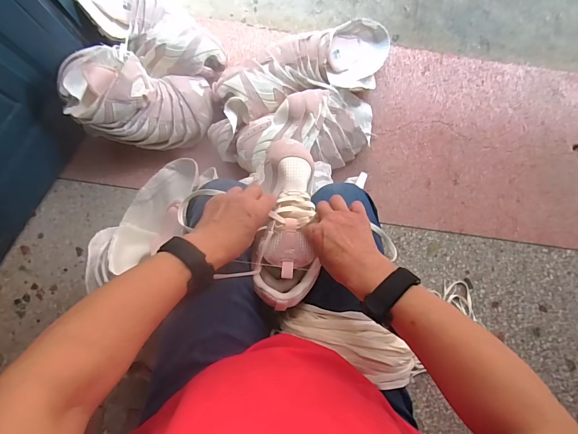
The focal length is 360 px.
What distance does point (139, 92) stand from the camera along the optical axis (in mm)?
797

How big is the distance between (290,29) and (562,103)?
86.4 cm

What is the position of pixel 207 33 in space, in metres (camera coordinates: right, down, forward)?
(-0.203, -0.456, 0.889)

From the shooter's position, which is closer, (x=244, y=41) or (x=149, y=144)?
(x=149, y=144)

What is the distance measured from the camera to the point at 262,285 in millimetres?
493

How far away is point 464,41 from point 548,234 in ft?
2.104

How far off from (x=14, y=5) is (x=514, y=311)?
1303 millimetres

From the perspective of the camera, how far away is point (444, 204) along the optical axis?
97.2cm

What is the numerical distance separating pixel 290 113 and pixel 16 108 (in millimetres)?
552

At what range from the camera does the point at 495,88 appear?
1.077 metres

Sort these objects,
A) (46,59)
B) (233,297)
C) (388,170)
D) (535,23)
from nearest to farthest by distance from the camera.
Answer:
(233,297) → (46,59) → (388,170) → (535,23)

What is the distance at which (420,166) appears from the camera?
0.982m

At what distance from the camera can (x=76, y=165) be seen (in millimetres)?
927

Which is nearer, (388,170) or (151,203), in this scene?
(151,203)

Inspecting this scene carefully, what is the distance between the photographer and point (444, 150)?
3.292ft

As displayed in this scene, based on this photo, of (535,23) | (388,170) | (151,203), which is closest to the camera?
(151,203)

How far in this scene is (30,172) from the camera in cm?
83.7

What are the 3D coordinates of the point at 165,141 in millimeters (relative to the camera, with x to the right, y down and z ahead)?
(-305, -186, 881)

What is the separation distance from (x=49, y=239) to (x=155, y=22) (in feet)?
2.007

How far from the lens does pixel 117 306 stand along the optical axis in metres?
0.304

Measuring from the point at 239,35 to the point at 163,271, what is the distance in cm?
90.2

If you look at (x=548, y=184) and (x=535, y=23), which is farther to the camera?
(x=535, y=23)

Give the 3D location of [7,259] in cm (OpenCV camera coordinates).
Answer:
(-71.2, 10.7, 90.1)
